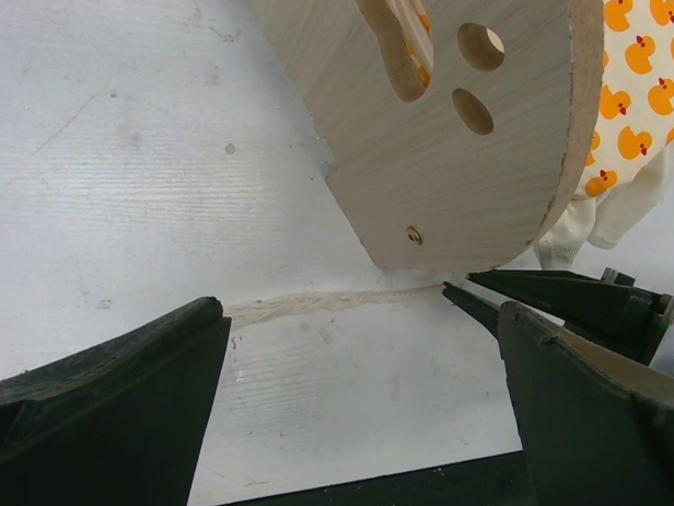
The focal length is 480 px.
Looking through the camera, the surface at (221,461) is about 324 millimetres away.
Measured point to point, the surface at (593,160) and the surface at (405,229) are 100 millimetres apart.
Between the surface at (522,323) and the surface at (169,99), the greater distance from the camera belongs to the surface at (169,99).
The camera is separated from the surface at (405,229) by 260 millimetres.
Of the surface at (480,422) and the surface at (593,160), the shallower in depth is the surface at (593,160).
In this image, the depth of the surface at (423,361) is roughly 360 millimetres.
